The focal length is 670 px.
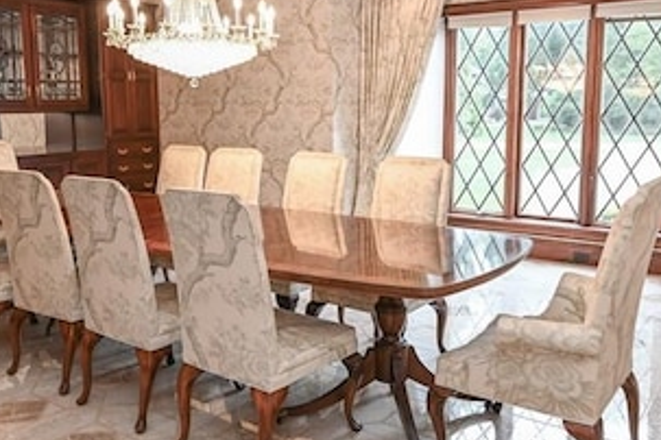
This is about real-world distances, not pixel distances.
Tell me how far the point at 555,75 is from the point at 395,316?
123 inches

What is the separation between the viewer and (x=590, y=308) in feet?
6.10

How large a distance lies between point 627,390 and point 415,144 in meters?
3.35

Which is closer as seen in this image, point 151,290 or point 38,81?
point 151,290

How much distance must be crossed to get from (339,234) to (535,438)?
1.03 metres

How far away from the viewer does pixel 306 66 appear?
5160mm

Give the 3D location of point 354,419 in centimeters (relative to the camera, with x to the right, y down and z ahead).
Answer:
(8, 74, 255)

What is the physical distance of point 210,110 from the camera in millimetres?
5796

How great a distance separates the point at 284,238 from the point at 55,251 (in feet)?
2.97

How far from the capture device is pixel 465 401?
277 centimetres

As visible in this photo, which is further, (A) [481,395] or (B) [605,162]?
(B) [605,162]

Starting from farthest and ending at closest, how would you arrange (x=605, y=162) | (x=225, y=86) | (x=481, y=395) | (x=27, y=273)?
(x=225, y=86)
(x=605, y=162)
(x=27, y=273)
(x=481, y=395)

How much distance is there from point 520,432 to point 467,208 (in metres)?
3.02

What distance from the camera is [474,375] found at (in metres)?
2.06

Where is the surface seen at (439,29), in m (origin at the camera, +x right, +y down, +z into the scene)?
(0.82, -1.46, 5.13)

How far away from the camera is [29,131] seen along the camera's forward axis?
5.53m

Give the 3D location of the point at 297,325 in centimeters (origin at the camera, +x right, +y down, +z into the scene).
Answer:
(-12, 37, 238)

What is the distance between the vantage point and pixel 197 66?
2836 mm

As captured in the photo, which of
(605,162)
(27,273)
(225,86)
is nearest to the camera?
(27,273)

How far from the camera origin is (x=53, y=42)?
5.37m

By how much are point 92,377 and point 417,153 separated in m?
3.21

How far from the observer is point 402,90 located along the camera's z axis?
504 centimetres

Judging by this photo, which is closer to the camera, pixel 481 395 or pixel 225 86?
pixel 481 395
